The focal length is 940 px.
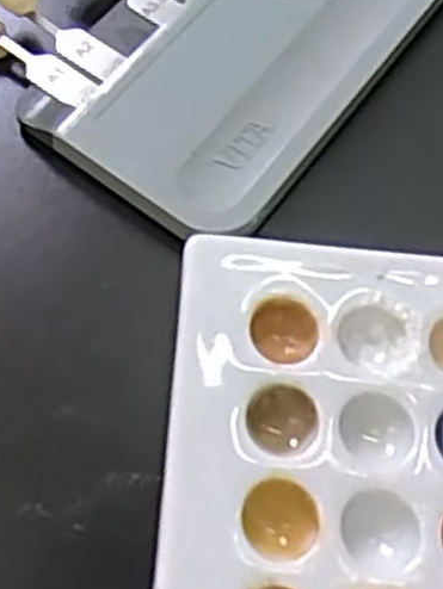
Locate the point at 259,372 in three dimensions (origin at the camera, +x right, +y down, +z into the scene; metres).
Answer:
(0.005, 0.011, 0.140)

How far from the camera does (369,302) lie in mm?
146

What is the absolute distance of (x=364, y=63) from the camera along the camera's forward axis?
0.560 ft

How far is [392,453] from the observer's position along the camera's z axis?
137 mm

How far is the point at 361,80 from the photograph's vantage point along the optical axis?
6.66 inches

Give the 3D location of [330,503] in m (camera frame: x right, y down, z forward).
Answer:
(0.015, 0.028, 0.133)

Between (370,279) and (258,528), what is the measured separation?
0.135 feet

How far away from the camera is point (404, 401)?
5.52 inches

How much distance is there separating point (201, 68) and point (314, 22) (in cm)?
2.4

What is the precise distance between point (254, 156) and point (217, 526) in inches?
2.50

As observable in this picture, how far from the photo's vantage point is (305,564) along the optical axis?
0.129 metres

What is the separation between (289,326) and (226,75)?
5.1cm

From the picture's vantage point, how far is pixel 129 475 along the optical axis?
0.472 feet

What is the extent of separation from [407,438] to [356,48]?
7.4 cm

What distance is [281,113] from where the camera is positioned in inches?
6.51

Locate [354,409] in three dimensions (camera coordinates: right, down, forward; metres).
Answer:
(0.019, 0.016, 0.140)

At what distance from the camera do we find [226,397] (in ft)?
0.457

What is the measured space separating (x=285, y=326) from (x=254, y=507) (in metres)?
0.028
